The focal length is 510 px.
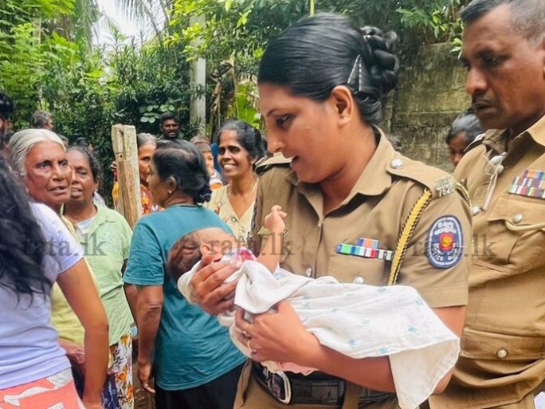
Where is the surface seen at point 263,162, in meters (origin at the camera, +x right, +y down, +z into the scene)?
(-0.03, -0.13, 1.61)

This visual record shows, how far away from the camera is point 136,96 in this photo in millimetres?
9289

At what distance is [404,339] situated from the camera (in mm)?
1059

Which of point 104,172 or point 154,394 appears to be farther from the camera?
point 104,172

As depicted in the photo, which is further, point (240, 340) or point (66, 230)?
point (66, 230)

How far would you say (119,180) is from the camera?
4.20 m

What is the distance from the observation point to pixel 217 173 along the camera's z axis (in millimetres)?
5619

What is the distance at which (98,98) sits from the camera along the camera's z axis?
956 centimetres

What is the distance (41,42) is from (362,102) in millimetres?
10375

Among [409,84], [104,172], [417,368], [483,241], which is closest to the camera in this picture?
[417,368]

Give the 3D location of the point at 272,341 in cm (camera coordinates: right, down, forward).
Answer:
(0, 31, 113)

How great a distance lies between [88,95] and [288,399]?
929cm

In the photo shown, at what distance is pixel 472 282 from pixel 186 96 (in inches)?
333

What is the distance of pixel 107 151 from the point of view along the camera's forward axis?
935 cm

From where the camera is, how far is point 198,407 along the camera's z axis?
255cm

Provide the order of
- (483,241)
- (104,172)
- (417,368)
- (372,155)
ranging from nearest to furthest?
(417,368)
(372,155)
(483,241)
(104,172)

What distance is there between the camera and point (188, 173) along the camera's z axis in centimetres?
263

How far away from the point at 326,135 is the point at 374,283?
0.38m

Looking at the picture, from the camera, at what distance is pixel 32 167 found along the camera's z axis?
259cm

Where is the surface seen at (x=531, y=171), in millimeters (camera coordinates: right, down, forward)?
(781, -101, 1529)

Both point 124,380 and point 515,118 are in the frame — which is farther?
point 124,380

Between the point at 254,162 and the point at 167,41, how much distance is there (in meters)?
6.18

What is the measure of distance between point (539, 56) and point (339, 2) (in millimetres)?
4353
